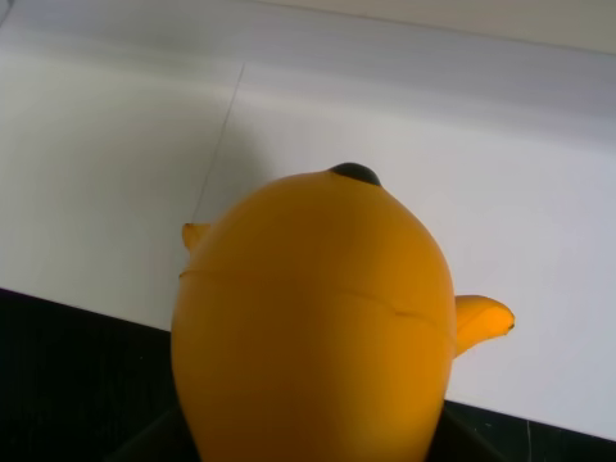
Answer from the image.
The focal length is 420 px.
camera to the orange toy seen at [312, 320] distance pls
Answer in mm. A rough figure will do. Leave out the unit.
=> 62
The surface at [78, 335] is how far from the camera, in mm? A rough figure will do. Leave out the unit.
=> 198
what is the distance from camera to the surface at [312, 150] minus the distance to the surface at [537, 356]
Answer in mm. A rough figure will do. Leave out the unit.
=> 34
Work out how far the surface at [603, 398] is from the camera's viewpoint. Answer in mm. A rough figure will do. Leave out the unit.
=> 178
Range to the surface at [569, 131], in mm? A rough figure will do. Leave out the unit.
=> 220
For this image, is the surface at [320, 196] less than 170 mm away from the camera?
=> yes
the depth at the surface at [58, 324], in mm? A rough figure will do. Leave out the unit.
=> 200
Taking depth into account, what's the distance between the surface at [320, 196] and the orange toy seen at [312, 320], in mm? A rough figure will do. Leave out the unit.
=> 24
